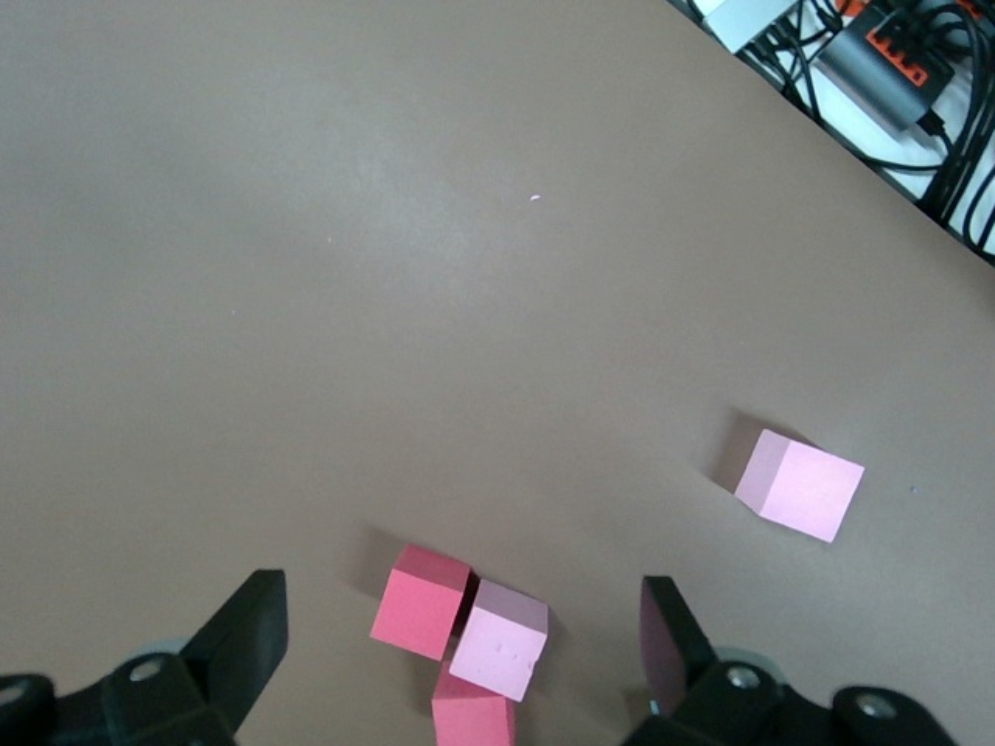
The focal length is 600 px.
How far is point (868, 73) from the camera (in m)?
0.48
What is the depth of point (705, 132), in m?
0.50
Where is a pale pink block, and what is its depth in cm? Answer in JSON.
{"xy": [502, 641], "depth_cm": 47.3}
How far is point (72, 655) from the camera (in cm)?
55.7
